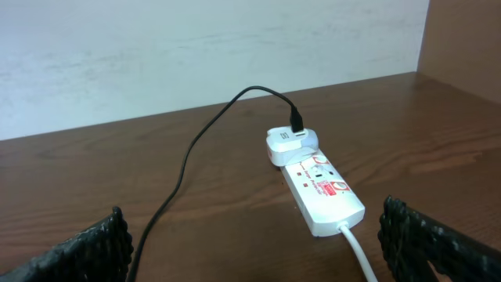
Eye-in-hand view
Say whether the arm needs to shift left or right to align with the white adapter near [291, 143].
right
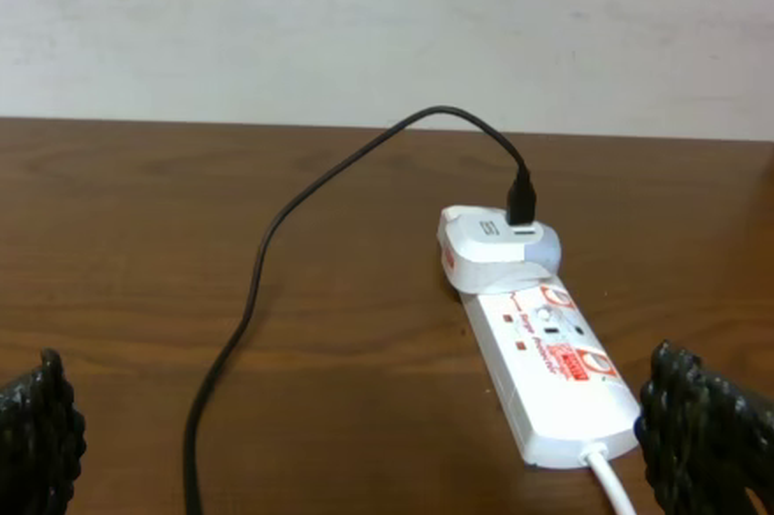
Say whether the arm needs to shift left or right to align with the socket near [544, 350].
right
